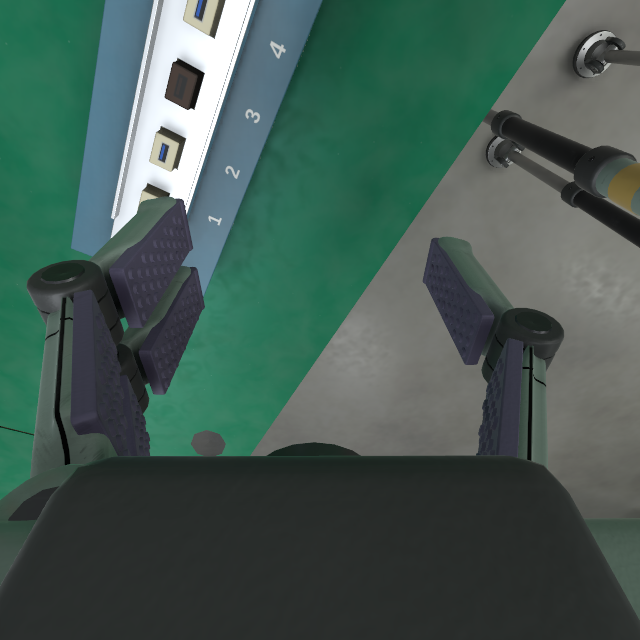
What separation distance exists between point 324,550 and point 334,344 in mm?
1522

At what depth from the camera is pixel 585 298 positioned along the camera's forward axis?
1.421 m

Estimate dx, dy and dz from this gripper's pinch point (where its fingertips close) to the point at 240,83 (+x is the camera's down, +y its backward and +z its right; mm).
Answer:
(-148, -132, -52)

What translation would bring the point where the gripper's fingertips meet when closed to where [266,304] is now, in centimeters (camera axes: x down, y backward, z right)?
(-0.2, -31.1, -5.9)

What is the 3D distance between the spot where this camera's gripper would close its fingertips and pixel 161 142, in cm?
19.6

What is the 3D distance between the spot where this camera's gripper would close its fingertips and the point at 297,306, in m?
0.314

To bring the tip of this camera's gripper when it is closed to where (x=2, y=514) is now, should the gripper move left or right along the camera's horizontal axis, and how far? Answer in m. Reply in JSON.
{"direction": "left", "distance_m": 0.033}

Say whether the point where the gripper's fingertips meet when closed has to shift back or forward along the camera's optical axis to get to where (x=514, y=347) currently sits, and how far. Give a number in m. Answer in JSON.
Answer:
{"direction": "back", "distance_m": 0.042}

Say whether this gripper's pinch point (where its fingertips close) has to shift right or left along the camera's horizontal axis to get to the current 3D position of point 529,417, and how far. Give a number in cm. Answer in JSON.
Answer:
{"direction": "right", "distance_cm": 4.3}

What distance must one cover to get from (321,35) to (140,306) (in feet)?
0.963

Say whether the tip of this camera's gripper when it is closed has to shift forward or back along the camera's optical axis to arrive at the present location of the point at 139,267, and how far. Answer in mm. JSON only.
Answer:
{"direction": "back", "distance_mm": 35}

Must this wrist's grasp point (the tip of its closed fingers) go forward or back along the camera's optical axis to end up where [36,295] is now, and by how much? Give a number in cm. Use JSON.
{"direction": "back", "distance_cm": 5.1}

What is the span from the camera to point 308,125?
0.330 meters

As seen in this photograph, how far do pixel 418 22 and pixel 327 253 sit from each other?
0.671 feet

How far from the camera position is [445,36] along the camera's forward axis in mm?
294

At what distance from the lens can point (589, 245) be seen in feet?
4.228

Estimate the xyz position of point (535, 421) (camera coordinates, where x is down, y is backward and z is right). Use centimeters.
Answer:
(2.0, -7.7, 4.3)

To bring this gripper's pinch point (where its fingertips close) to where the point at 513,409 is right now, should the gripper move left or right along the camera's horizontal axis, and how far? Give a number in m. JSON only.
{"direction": "right", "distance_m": 0.041}

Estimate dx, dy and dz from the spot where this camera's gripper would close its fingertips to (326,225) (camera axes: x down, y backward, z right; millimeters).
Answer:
(-80, -253, 9)

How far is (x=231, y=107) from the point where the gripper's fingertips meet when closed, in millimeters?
205
